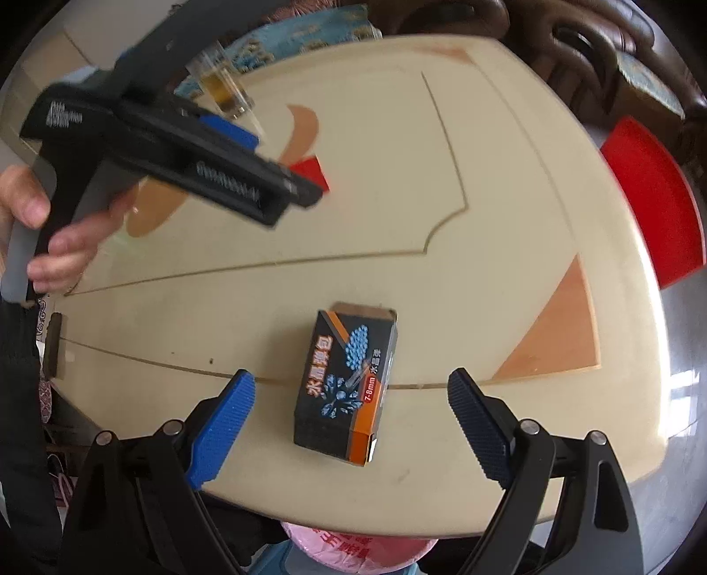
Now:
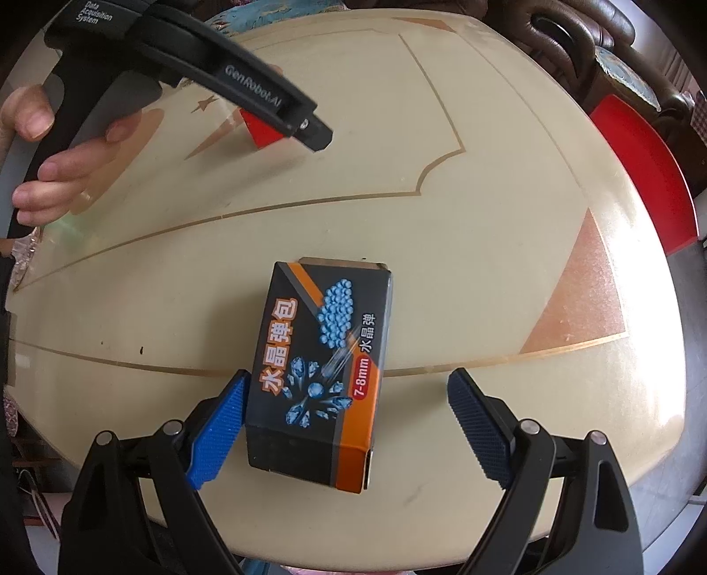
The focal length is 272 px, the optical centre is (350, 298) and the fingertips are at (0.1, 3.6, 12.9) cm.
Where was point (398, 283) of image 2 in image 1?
[404, 322]
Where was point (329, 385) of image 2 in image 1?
[350, 393]
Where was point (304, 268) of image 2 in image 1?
[337, 316]
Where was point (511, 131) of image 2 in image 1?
[515, 181]
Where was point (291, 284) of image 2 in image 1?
[329, 326]
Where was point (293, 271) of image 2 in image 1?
[330, 317]
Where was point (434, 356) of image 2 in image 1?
[425, 377]
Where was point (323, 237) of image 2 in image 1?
[351, 287]
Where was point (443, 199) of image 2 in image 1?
[444, 257]
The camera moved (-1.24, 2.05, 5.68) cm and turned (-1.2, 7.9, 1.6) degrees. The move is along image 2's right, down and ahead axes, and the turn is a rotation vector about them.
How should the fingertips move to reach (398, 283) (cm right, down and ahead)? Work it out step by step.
Same point in image 1: (404, 322)
Lens distortion: small
Without the rotation = (404, 322) rotated by (1.2, -7.9, -1.6) degrees = (366, 315)
Disparity in x = 366 − 398 = -32 px
Pixels from centre = 366 − 350 = 16 px
Depth = (focal length × move right − pixels from centre × move ahead) ÷ disparity = (272 × (-1.24) − 16 × 5.68) ÷ (-32) = (-337.28 − 90.88) ÷ (-32) = -428.16 ÷ (-32) = 13.4 cm
Right of the camera = (x − centre x) × depth ÷ focal length = (398 − 350) × 13.4 ÷ 272 = 2.4 cm
Down from the camera = (y − centre y) × depth ÷ focal length = (283 − 298) × 13.4 ÷ 272 = -0.7 cm
From the fingertips = (right, down, depth) − fingertips = (2.4, -0.7, 13.4) − (0.1, 3.6, 12.9) = (2.3, -4.3, 0.5) cm
If I closed now, would that point be between the fingertips? no
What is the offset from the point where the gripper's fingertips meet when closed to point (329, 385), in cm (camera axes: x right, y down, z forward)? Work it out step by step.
Same point in image 1: (350, 393)
Lens distortion: small
Without the rotation = (350, 393) rotated by (1.2, -7.9, -1.6) degrees = (315, 388)
Disparity in x = 315 − 329 = -14 px
Pixels from centre = 315 − 350 = -35 px
Depth = (focal length × move right − pixels from centre × move ahead) ÷ disparity = (272 × (-1.24) − (-35) × 5.68) ÷ (-14) = (-337.28 − (-198.8)) ÷ (-14) = -138.48 ÷ (-14) = 9.9 cm
Right of the camera ≈ -0.8 cm
Down from the camera ≈ 3.3 cm
From the fingertips = (right, down, depth) − fingertips = (-0.8, 3.3, 9.9) − (0.1, 3.6, 12.9) = (-0.9, -0.3, -3.0) cm
If I closed now, would that point be between the fingertips? maybe
